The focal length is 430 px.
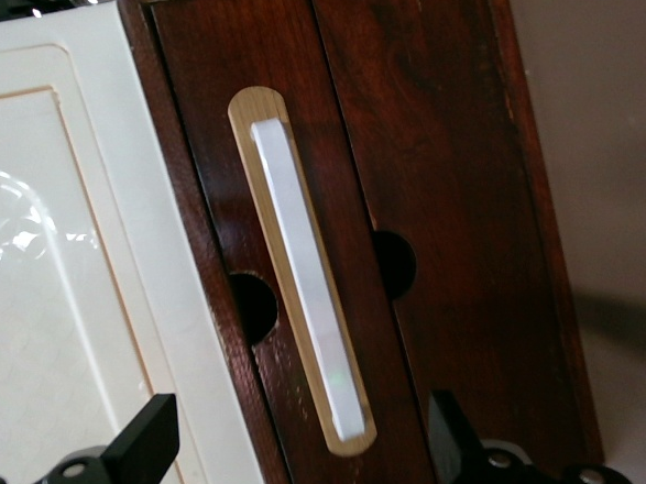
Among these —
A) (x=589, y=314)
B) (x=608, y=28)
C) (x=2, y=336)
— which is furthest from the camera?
(x=589, y=314)

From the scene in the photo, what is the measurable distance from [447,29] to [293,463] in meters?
0.26

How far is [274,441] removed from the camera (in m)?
0.24

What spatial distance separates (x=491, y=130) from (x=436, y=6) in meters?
0.07

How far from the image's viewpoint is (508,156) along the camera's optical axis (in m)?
0.24

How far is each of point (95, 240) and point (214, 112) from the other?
87 mm

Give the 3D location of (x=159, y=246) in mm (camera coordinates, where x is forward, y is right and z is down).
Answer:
(220, -84, 3)

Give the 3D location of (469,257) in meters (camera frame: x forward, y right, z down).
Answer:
(0.244, 0.084, 0.009)

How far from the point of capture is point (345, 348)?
0.678 ft

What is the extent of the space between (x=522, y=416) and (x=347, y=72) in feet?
0.75

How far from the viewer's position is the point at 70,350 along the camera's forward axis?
0.22 meters

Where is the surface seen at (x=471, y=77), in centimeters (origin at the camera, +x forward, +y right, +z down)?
(23.6, 8.3, -9.2)

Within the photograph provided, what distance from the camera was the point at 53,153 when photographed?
0.21m

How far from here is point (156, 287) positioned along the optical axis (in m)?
0.22

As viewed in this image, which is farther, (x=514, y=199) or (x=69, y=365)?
(x=514, y=199)

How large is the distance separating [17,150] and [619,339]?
1.061 ft

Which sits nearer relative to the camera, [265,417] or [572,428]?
[265,417]

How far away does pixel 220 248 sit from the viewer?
224 millimetres

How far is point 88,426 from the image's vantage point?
0.22 metres

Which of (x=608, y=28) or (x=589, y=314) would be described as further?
(x=589, y=314)

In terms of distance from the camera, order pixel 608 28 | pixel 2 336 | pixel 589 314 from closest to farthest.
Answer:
pixel 608 28, pixel 2 336, pixel 589 314

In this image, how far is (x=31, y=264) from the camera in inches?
8.35

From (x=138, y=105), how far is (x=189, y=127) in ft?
0.09
